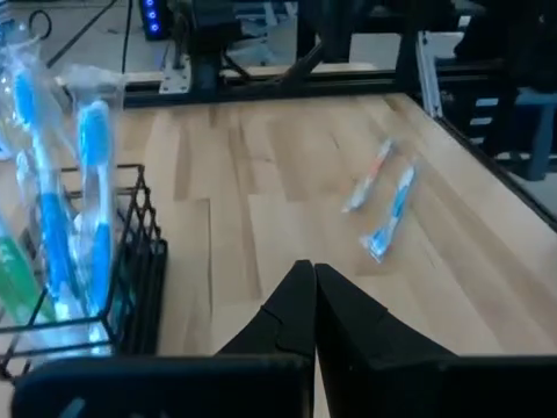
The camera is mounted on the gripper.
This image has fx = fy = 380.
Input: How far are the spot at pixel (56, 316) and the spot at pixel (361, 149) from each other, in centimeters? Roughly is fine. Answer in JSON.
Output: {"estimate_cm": 43}
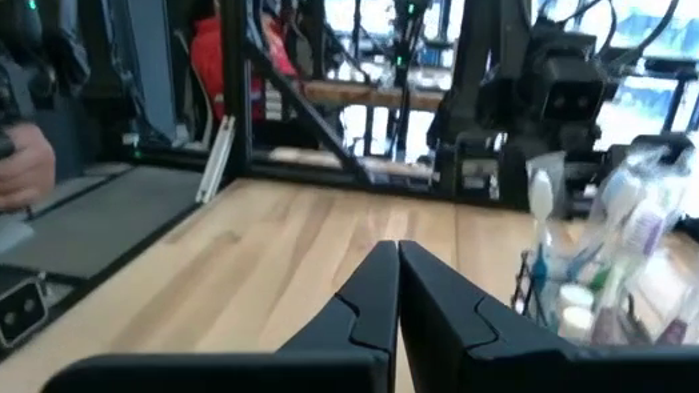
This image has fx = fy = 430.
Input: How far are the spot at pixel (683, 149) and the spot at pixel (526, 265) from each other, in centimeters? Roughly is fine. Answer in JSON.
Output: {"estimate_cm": 15}
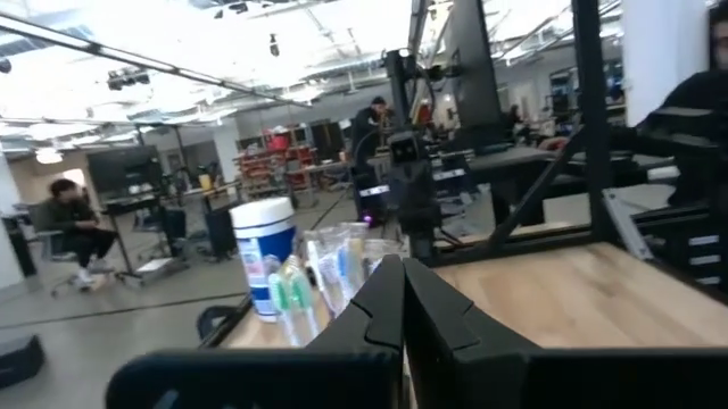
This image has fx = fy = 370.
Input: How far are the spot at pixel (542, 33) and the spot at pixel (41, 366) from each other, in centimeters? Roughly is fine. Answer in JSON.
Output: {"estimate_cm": 532}
